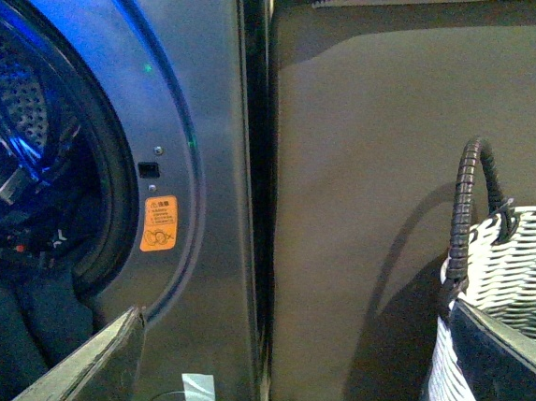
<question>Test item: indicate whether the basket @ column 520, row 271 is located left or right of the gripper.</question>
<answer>Right</answer>
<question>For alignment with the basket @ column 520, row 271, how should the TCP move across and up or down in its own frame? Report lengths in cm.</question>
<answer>Right 22.4 centimeters, then down 12.7 centimeters</answer>
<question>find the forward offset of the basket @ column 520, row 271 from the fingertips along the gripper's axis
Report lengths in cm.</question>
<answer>About 18.9 centimeters</answer>
